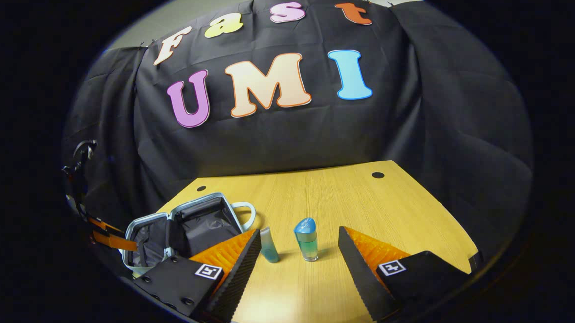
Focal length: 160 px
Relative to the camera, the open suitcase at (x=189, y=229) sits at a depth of 0.412 m.
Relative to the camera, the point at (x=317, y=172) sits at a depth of 0.722 m.
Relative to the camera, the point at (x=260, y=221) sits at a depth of 0.465 m.
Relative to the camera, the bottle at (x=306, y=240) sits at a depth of 0.263 m.
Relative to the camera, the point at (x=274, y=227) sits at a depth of 0.430 m.
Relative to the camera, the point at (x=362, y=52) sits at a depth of 0.536 m.
